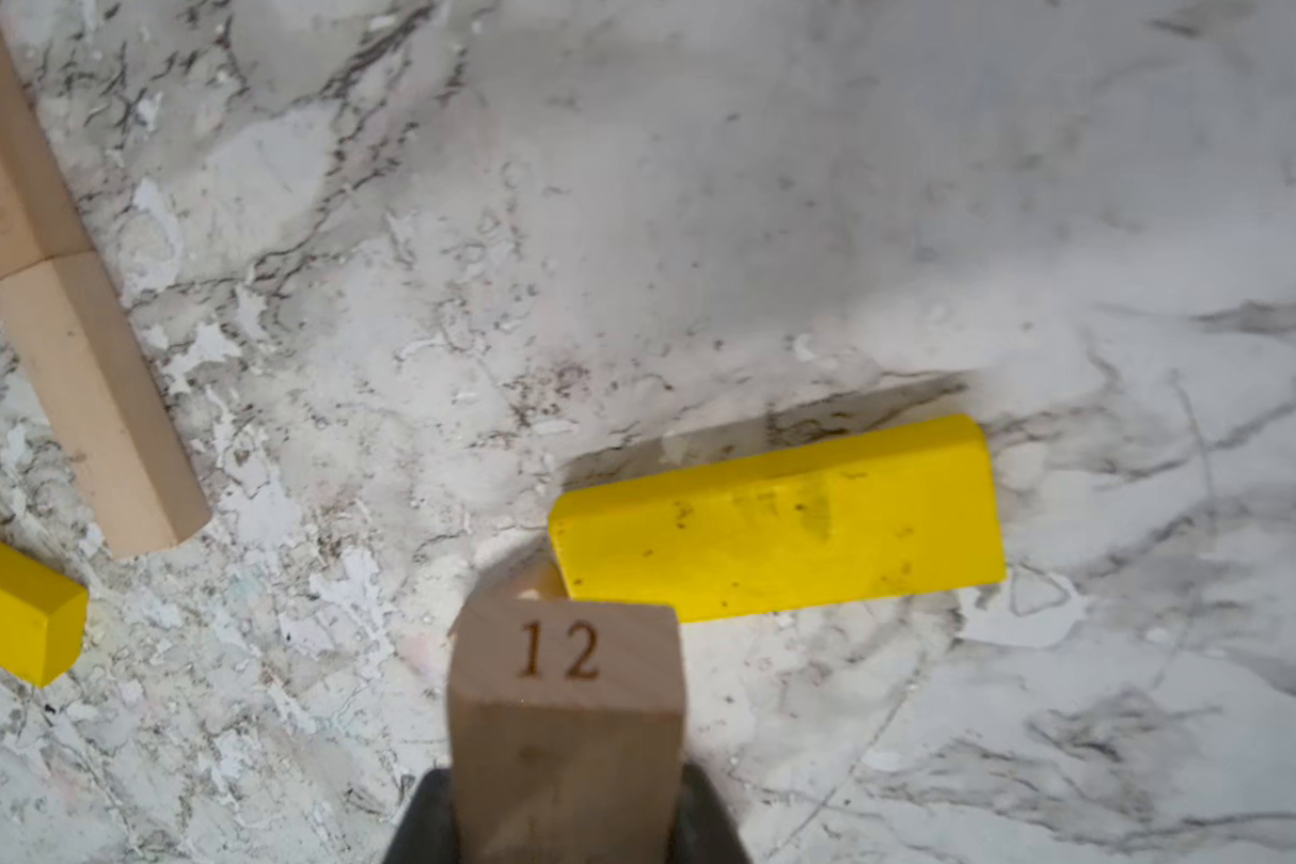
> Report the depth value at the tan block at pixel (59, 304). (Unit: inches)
7.1 inches
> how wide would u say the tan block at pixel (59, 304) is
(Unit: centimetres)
2.8 centimetres
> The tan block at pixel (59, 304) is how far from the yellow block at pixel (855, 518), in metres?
0.194 metres
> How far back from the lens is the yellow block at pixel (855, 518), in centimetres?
14.5 centimetres
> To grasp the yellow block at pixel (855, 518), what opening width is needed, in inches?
1.2 inches
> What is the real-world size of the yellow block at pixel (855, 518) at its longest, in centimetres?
8.9 centimetres
